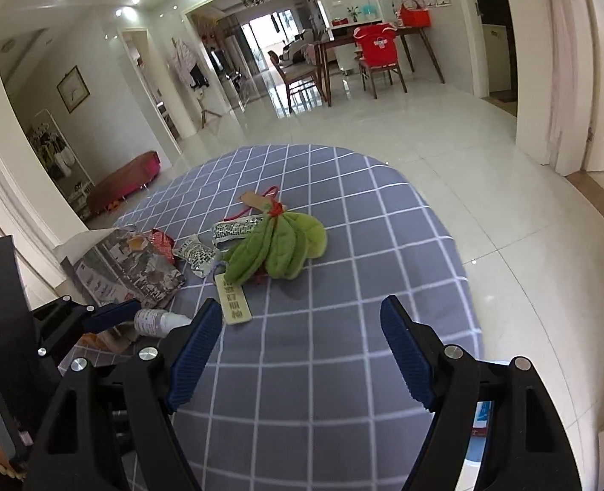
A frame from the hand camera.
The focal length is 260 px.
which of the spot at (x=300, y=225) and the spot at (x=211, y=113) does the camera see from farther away The farther one is the spot at (x=211, y=113).
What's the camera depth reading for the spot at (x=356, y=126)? 1.93 metres from the camera.
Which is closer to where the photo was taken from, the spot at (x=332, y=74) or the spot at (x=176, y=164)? It looks like the spot at (x=176, y=164) is nearer.
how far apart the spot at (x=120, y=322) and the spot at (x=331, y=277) That's roughly 0.17 metres.
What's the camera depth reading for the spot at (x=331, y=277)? Estimated at 0.18 metres.
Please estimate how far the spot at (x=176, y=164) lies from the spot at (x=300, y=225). About 3.11 metres, straight-line.
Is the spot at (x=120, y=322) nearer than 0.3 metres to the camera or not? yes
